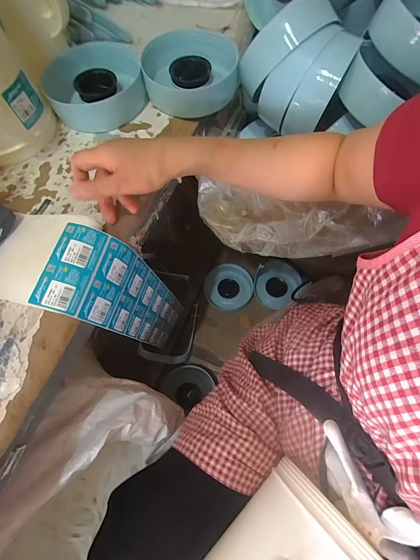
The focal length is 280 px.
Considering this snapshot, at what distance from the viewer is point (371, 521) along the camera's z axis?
0.941ft

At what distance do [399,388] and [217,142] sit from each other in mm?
290

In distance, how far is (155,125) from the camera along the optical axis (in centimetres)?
46.8

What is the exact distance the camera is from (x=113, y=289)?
38.1 centimetres

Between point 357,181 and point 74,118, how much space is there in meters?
0.43

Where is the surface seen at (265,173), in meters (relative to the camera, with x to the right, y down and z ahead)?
(0.067, -0.129, 0.343)

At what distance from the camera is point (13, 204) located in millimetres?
414

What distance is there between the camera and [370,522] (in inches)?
11.26

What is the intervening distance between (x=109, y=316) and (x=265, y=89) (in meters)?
0.41

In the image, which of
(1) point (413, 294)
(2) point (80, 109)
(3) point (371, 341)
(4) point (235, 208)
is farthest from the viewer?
(4) point (235, 208)

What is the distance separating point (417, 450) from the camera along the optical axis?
19.3 centimetres

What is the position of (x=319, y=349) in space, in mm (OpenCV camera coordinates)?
(155, 97, 401)

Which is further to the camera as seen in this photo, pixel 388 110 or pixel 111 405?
pixel 111 405

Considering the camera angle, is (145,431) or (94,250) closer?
(94,250)

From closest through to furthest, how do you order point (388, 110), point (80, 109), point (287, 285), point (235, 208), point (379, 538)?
1. point (379, 538)
2. point (388, 110)
3. point (80, 109)
4. point (235, 208)
5. point (287, 285)

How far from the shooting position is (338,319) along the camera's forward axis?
433 millimetres

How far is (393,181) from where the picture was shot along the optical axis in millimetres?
242

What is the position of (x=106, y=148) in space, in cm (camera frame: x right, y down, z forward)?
(-11.1, -14.2, 30.8)

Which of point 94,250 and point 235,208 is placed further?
point 235,208

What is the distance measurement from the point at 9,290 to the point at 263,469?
39.9 centimetres

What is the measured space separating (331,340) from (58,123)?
551 mm

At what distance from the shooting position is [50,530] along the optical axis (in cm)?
53.4
